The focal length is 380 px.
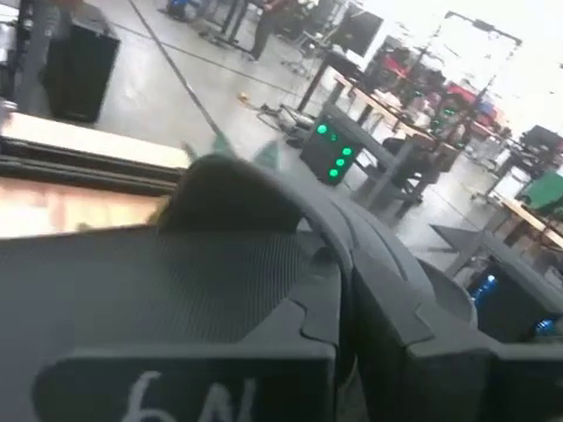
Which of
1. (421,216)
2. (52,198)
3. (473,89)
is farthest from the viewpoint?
(421,216)

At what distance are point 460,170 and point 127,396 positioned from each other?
4.00 metres

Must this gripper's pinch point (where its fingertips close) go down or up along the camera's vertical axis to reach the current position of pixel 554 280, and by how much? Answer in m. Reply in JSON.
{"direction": "down", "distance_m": 0.480}

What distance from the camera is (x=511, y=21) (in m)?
3.29

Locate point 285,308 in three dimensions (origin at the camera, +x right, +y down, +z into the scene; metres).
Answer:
(0.001, 0.018, 0.071)

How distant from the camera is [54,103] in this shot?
231.2 centimetres

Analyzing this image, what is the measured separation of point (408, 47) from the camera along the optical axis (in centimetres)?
349.7

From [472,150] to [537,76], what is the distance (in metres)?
0.85

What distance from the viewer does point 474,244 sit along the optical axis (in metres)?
3.13

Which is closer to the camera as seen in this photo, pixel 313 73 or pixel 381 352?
pixel 381 352

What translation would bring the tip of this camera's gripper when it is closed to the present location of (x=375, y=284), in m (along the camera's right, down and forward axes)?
(0.004, -0.003, -0.030)

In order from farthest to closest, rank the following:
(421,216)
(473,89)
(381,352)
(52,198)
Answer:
(421,216)
(473,89)
(52,198)
(381,352)

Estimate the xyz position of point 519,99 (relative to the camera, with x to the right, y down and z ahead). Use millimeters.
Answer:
(2193, -1035, 3371)

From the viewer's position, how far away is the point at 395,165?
324.3 centimetres

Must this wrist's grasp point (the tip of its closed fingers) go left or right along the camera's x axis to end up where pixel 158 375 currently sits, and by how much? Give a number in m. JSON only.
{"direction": "left", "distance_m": 0.027}

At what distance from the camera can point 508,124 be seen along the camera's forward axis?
339.3 cm

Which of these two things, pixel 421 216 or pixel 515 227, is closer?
pixel 515 227

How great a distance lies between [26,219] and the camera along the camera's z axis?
48.7 centimetres

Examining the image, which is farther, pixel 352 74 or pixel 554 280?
pixel 352 74

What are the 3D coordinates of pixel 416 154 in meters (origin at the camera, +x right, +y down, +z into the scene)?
(1.172, -0.492, 3.226)

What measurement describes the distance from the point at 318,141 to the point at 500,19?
195.0 centimetres

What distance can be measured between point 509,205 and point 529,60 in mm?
1572

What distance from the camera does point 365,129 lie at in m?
3.48

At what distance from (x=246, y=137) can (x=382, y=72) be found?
144.4cm

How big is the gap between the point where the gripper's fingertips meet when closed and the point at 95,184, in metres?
0.58

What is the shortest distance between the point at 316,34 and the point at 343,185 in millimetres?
1878

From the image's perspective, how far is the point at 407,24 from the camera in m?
3.50
